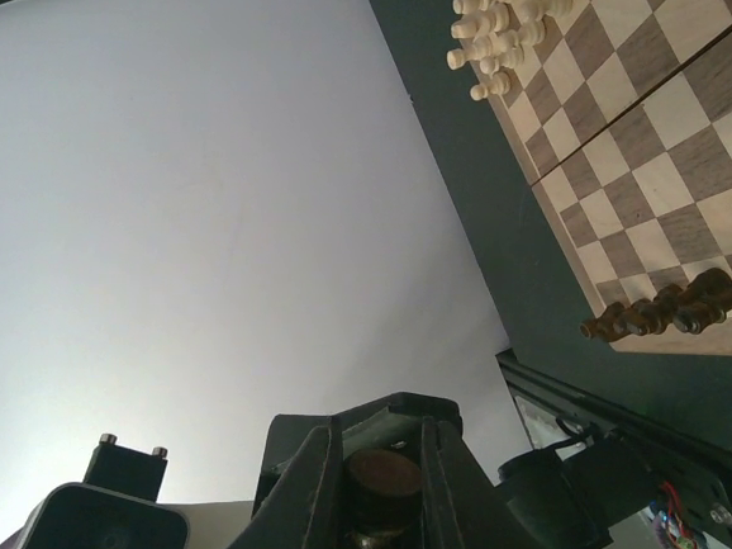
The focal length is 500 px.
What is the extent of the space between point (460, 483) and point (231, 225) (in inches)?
26.29

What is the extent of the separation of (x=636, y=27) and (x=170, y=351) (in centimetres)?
64.2

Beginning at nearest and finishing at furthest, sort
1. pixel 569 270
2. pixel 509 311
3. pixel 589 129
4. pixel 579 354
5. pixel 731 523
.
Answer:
pixel 589 129, pixel 731 523, pixel 569 270, pixel 579 354, pixel 509 311

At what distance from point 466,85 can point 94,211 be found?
20.24 inches

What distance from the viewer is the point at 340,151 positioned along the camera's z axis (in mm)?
714

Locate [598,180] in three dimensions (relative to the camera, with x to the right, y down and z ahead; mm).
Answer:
(147, -59, 313)

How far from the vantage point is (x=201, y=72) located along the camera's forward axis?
0.69 metres

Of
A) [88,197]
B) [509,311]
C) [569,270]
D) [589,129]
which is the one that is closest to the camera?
[589,129]

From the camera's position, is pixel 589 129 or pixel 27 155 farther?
pixel 27 155

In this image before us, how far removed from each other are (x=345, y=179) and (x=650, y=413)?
0.48 meters

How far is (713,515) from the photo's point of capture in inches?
14.16

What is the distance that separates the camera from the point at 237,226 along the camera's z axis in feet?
2.28

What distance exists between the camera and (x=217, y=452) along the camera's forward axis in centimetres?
69.3

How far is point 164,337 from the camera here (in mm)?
683

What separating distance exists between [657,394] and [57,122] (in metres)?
0.77

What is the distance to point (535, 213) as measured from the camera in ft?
1.52

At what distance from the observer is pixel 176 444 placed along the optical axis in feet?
2.25

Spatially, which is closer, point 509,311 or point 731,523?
point 731,523

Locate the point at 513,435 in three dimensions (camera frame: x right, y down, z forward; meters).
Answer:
(0.225, 0.245, 0.751)

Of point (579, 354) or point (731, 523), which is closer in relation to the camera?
point (731, 523)

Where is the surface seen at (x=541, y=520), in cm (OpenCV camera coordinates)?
(13.9, 19.5, 38.9)

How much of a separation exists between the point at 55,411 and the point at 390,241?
516mm

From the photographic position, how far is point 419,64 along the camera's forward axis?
575 mm
